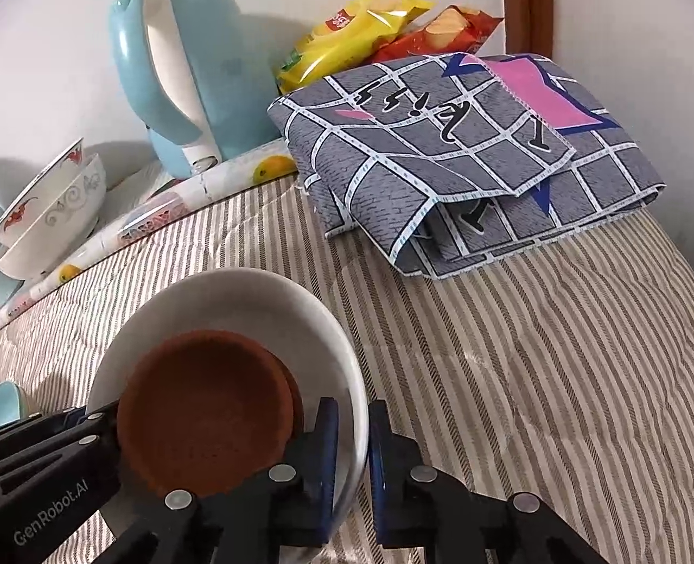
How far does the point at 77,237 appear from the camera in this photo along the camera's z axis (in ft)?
0.95

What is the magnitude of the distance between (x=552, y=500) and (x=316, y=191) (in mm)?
220

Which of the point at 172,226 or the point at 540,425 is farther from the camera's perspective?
the point at 172,226

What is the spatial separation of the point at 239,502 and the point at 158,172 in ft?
1.38

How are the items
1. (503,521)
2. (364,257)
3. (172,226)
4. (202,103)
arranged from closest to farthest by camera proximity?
1. (503,521)
2. (364,257)
3. (202,103)
4. (172,226)

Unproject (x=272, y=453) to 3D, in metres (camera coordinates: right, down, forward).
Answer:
(-0.026, 0.057, 0.099)

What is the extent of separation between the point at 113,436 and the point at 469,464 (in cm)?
15.0

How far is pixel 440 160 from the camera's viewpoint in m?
0.19

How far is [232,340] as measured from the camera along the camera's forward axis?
4.84 inches

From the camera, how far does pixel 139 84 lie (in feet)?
0.56

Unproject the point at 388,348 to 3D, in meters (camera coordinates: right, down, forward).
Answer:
(0.021, 0.034, 0.166)

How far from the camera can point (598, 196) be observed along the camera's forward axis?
18.3 cm

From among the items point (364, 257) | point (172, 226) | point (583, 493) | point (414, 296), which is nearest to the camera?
point (583, 493)

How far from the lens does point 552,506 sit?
0.10 m

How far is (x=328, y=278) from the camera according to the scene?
0.20m

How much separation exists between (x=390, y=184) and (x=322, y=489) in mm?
130

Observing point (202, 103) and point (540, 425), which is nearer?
point (540, 425)

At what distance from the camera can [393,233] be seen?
149 millimetres

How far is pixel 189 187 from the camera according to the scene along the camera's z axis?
0.846 ft

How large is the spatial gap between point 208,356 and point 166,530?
78 mm

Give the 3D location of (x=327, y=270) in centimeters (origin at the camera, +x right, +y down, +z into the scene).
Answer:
(-1.2, -0.7, 20.4)

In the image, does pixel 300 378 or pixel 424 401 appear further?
pixel 424 401

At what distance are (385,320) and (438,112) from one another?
0.16 meters
